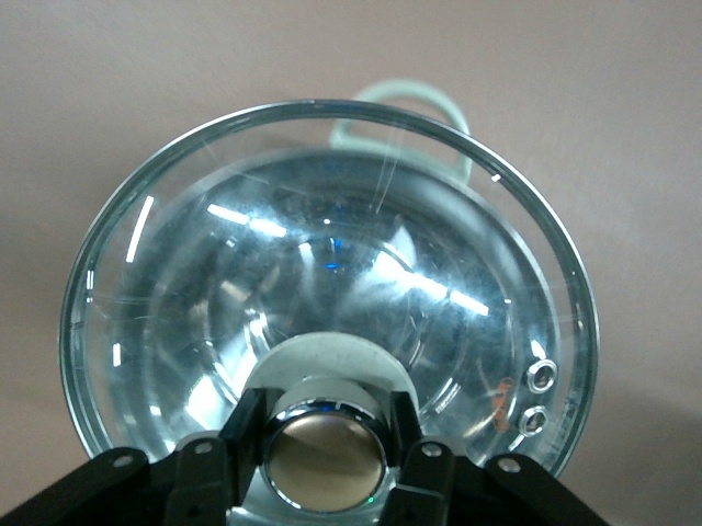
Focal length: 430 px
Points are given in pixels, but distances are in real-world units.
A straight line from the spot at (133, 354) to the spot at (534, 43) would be 33.2 cm long.
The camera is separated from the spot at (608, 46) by 30.7 cm.
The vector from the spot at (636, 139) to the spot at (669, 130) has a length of 2.5 cm.
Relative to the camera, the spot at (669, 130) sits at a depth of 32.0 cm.
